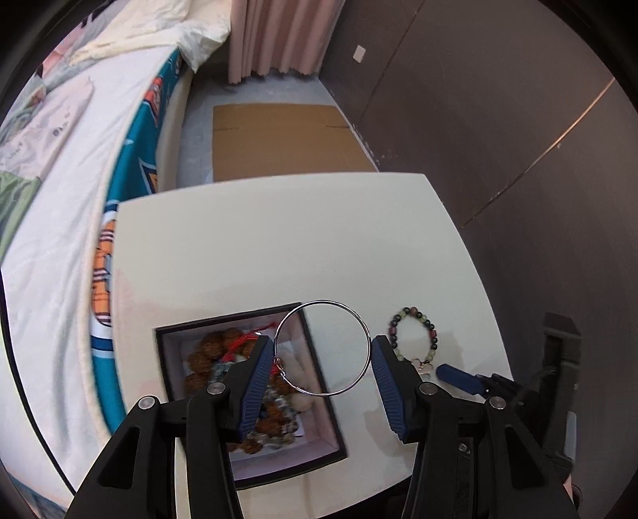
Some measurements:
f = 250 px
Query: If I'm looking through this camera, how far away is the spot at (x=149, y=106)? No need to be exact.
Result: 31 centimeters.
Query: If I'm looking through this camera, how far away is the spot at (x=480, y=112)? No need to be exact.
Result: 48 centimeters.
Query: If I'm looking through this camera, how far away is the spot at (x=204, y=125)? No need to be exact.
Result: 88 centimeters.
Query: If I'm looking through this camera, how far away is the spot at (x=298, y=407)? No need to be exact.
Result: 16 centimeters.
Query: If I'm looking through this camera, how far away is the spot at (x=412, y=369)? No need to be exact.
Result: 9 centimeters.
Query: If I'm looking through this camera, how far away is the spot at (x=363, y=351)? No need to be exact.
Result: 22 centimeters.
